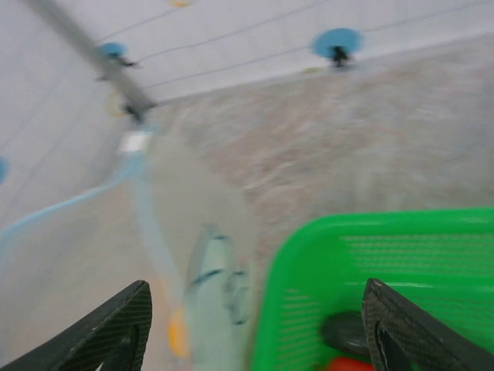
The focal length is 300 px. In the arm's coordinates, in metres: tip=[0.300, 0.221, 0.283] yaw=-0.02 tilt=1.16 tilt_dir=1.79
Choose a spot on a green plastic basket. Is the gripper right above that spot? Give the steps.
Green plastic basket: pixel (434, 255)
Where the gripper would land: below the image
Error right in the image ≈ 0.067 m
Error up in the image ≈ 0.085 m
Image right, in the arm's axes = (cos(yaw), sin(yaw)) = (cos(-0.02), sin(-0.02)) = (1.000, -0.020)
Image up, in the arm's axes = (-sin(yaw), cos(yaw)) = (0.020, 1.000)
Move = error right × image right + error up × image up = 0.067 × (1.000, -0.020) + 0.085 × (0.020, 1.000) = (0.069, 0.084) m
Goal = tip + move = (0.300, 0.221) + (0.069, 0.084) = (0.369, 0.305) m
Distance to move = √(0.069² + 0.084²) = 0.109 m
Lined up (within 0.02 m)? 0.109 ≥ 0.02, so no
